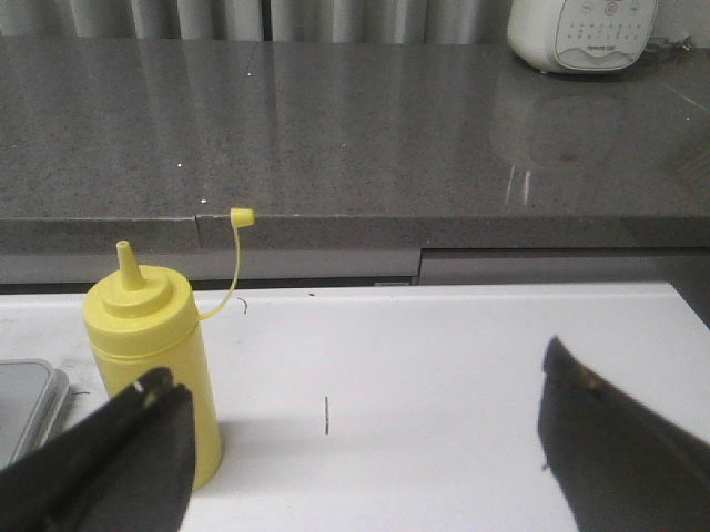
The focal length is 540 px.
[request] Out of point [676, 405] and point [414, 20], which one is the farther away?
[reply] point [414, 20]
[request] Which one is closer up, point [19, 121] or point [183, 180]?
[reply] point [183, 180]
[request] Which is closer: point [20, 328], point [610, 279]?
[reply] point [20, 328]
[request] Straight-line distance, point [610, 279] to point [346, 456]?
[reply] ~14.7 in
